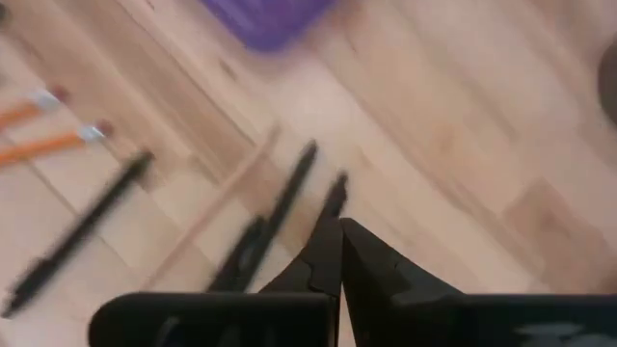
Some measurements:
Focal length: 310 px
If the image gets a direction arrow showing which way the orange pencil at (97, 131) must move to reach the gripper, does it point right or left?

Right

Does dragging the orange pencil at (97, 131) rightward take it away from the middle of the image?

No

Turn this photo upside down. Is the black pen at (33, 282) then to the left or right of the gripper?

Right

